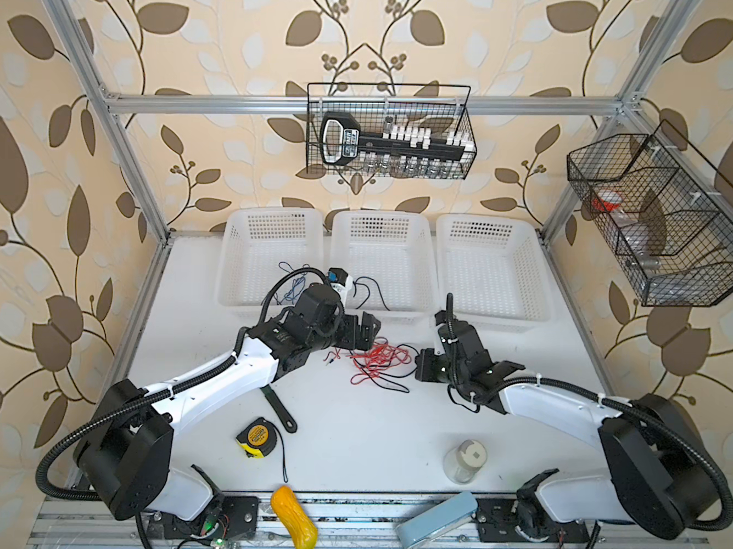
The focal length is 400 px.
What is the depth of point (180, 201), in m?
1.18
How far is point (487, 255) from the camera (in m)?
1.17
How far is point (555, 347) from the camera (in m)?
0.98
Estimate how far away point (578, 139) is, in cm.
101.0
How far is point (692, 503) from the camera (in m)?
0.42
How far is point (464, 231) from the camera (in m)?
1.15
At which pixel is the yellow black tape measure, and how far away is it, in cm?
(260, 437), 81.9 cm
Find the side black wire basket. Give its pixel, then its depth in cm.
(683, 237), 73.6 cm
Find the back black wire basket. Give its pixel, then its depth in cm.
(353, 129), 83.2 cm
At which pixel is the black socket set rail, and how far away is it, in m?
(343, 140), 0.854 m
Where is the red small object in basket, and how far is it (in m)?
(610, 207), 0.827 m
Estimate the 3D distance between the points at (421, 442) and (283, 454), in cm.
28.7
